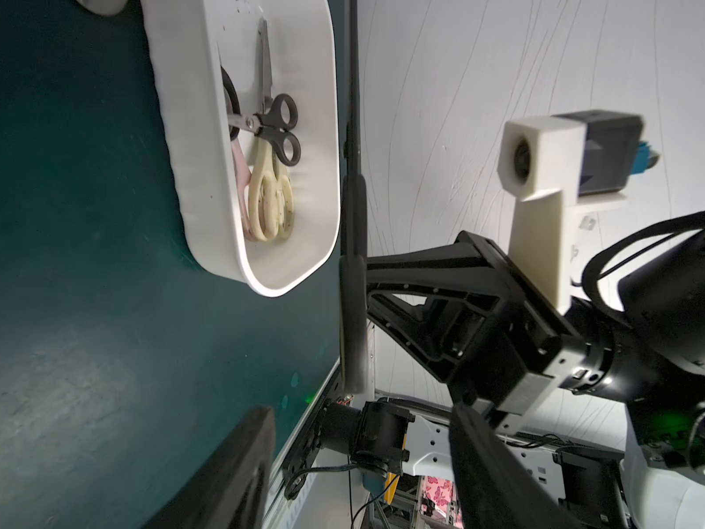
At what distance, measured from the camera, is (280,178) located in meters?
0.30

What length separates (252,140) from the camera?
0.28 meters

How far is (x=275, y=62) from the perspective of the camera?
28.8 cm

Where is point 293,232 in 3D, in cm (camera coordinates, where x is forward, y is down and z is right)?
(33.3, -3.4, -6.6)

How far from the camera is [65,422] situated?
0.17 m

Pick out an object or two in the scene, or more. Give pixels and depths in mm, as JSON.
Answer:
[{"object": "storage box", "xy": [201, 182], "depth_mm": 193}]

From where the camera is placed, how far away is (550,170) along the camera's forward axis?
0.397 feet

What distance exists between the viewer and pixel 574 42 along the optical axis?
0.43 metres

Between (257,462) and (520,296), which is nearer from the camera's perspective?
(257,462)

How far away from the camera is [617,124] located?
4.43 inches

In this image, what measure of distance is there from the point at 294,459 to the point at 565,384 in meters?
0.36

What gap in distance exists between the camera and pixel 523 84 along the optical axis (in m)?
0.47

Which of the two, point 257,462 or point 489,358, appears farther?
point 489,358

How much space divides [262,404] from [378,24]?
591 mm

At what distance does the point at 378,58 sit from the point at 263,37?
0.33m

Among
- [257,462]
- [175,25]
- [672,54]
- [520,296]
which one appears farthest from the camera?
[672,54]

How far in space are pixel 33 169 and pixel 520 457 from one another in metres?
0.53

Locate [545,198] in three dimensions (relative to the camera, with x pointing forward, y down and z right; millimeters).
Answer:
(135, -29, 91)
